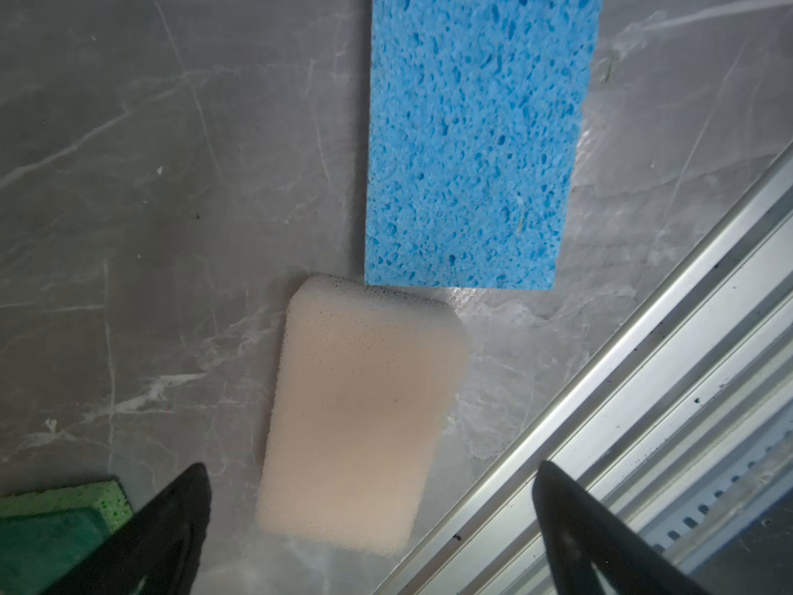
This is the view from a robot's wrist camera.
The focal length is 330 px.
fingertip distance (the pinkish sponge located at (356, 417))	40 mm.
